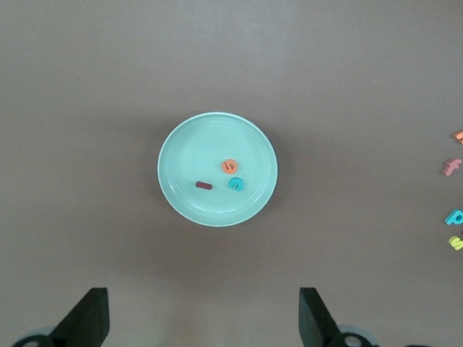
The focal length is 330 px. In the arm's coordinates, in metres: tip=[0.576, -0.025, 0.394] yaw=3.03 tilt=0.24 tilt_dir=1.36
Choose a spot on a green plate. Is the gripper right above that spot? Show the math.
Green plate: pixel (181, 147)
Where the gripper would land: (224, 131)
Offset right in the image ≈ -0.072 m
Offset up in the image ≈ -0.025 m
Image right, in the arm's axes = (cos(yaw), sin(yaw)) = (cos(3.03), sin(3.03)) = (-0.994, 0.111)
Image up, in the arm's axes = (-sin(yaw), cos(yaw)) = (-0.111, -0.994)
Move = offset right · image right + offset up · image up = -0.072 · (-0.994, 0.111) + (-0.025) · (-0.111, -0.994) = (0.074, 0.017) m
Goal = tip + move = (0.576, -0.025) + (0.074, 0.017) = (0.650, -0.008) m
Distance to move = √(0.074² + 0.017²) = 0.076 m
Lined up (within 0.02 m)? 0.076 ≥ 0.02, so no
